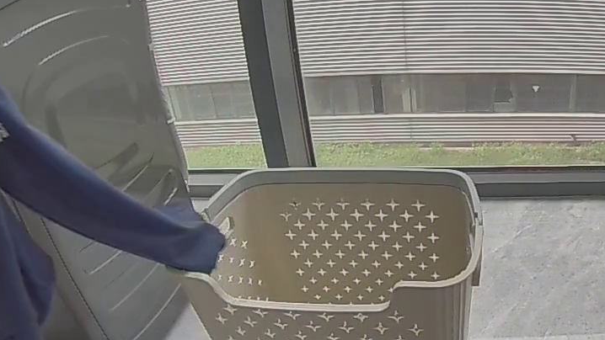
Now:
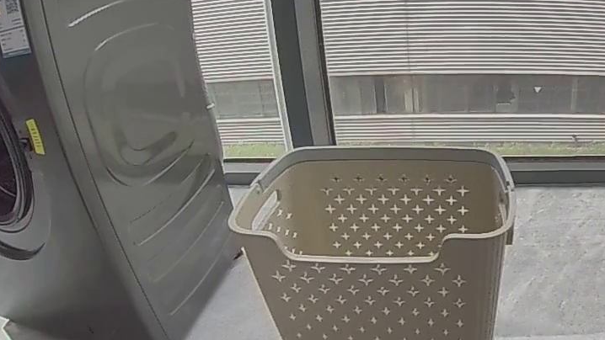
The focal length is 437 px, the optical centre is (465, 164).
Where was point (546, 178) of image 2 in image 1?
[535, 191]
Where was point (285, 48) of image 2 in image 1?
[254, 55]
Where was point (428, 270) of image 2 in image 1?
[380, 318]
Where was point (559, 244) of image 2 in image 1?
[545, 265]
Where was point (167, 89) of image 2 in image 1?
[120, 105]
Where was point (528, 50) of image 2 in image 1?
[515, 54]
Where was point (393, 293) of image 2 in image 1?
out of view
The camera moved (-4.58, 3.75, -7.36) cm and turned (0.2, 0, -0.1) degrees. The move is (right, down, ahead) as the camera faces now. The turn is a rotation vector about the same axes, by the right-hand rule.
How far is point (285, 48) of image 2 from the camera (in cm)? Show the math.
Same point in image 1: (254, 55)
Lens distortion: too large to triangulate
Depth by eye: about 105.9 cm
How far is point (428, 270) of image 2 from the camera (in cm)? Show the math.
Same point in image 1: (380, 318)
Lens distortion: too large to triangulate
Depth by eye: about 53.2 cm
